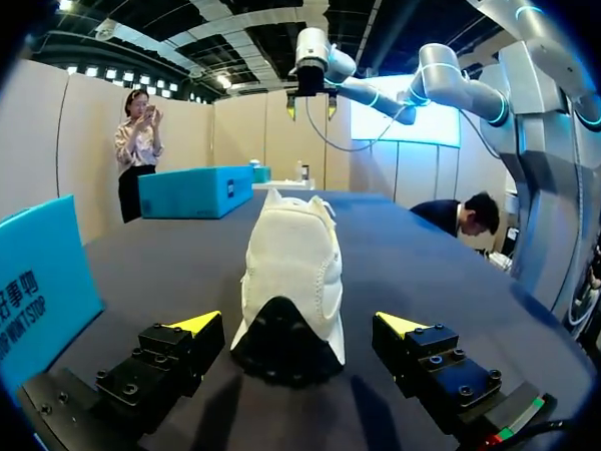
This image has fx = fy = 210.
From the viewpoint of this photo, the spot at (404, 145) is 7ft away.
Between the spot at (162, 77) and the spot at (160, 108), the one that lies farther from the camera is the spot at (162, 77).
The spot at (286, 123) and the spot at (307, 183) are 3ft apart.
The z-distance from the camera to the spot at (307, 183) is 7ft.
